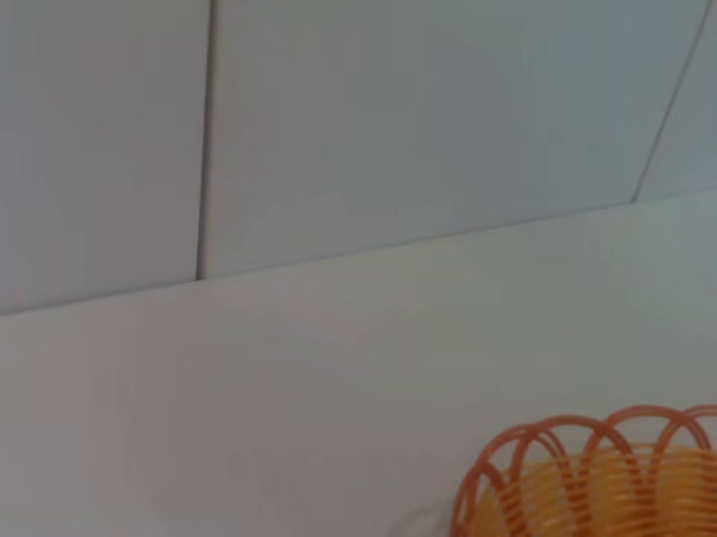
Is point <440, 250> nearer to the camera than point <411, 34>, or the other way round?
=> Point <411, 34>
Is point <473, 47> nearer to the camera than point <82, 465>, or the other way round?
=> Point <82, 465>
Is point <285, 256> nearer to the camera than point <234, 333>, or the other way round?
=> Point <234, 333>
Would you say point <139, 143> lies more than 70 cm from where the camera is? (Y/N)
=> N
